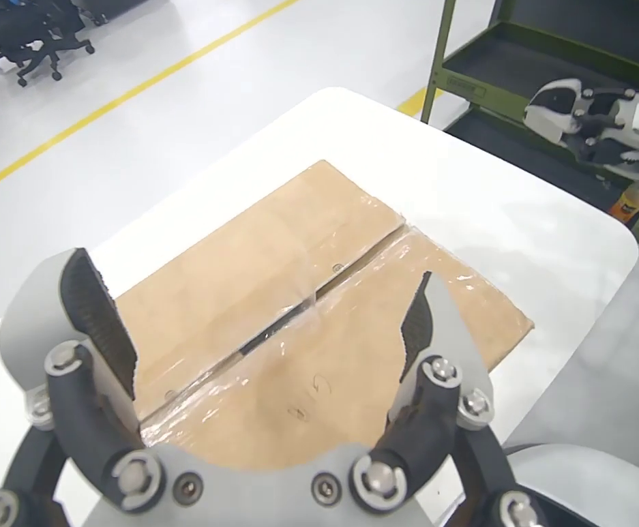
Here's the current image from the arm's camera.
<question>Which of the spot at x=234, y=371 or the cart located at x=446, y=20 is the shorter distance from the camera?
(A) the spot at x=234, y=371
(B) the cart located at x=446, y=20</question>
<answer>(A)</answer>
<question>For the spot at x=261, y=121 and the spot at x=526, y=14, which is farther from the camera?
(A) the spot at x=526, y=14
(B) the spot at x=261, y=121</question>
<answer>(B)</answer>
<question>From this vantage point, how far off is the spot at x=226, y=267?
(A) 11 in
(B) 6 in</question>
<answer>(A)</answer>
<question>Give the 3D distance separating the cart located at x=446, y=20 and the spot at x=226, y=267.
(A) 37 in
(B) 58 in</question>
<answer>(A)</answer>
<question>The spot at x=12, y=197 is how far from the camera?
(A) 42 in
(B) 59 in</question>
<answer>(B)</answer>
